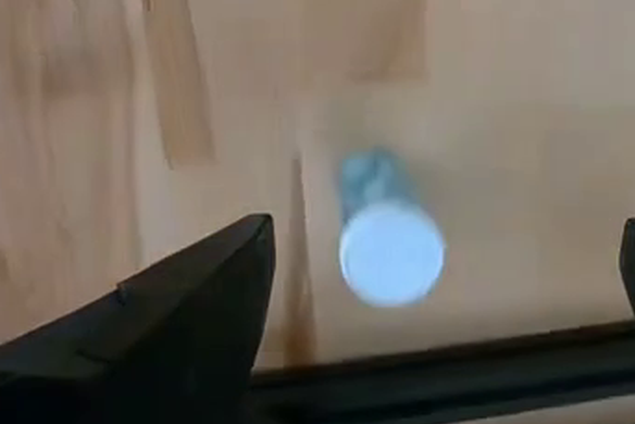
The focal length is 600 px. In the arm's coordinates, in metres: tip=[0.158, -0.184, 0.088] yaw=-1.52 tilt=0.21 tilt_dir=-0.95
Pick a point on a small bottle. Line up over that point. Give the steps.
Small bottle: pixel (387, 234)
Going straight down, the gripper lands at: (382, 126)
Gap right in the image ≈ -0.008 m
Gap up in the image ≈ -0.015 m
Image right, in the arm's axes = (cos(yaw), sin(yaw)) = (cos(-1.52), sin(-1.52)) = (0.051, -0.999)
Image up, in the arm's axes = (-sin(yaw), cos(yaw)) = (0.999, 0.051)
Move = gap right · image right + gap up · image up = -0.008 · (0.051, -0.999) + (-0.015) · (0.999, 0.051) = (-0.015, 0.007) m
New position = tip + move = (0.158, -0.184) + (-0.015, 0.007) = (0.143, -0.177) m
Distance to move = √((-0.015)² + 0.007²) = 0.017 m
Lined up to begin with (within 0.02 m)? 0.017 < 0.02, so yes
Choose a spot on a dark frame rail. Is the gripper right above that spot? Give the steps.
Dark frame rail: pixel (552, 371)
Going straight down, the gripper lands at: (382, 126)
Gap right in the image ≈ 0.064 m
Gap up in the image ≈ -0.098 m
Image right, in the arm's axes = (cos(yaw), sin(yaw)) = (cos(-1.52), sin(-1.52)) = (0.051, -0.999)
Image up, in the arm's axes = (-sin(yaw), cos(yaw)) = (0.999, 0.051)
Move = gap right · image right + gap up · image up = 0.064 · (0.051, -0.999) + (-0.098) · (0.999, 0.051) = (-0.095, -0.069) m
New position = tip + move = (0.158, -0.184) + (-0.095, -0.069) = (0.063, -0.253) m
Distance to move = √((-0.095)² + (-0.069)²) = 0.117 m
Lined up (within 0.02 m)? 0.117 ≥ 0.02, so no
